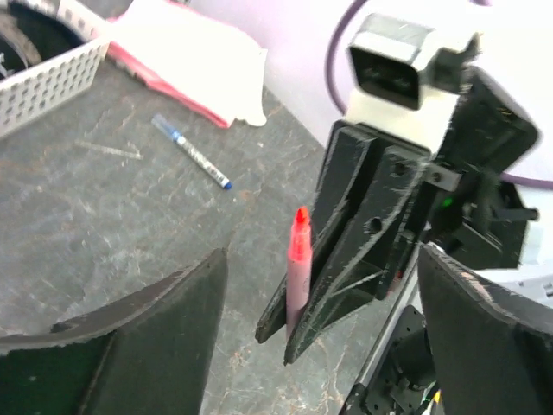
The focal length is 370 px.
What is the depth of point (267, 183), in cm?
55.7
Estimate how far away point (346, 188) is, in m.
0.206
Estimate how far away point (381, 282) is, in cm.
23.2
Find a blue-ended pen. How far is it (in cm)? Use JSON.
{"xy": [159, 121], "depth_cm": 49.7}
